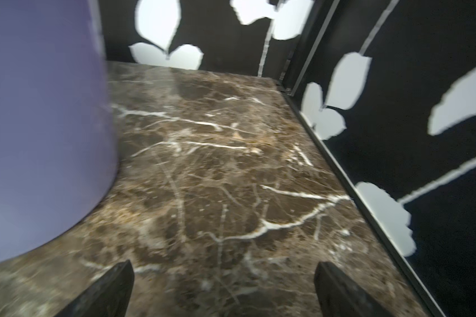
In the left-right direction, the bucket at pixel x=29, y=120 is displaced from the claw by 9.6 cm to the left.
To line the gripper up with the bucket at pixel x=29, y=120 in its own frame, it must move 6.4 cm up.
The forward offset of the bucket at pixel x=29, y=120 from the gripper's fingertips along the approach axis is 2.7 cm.
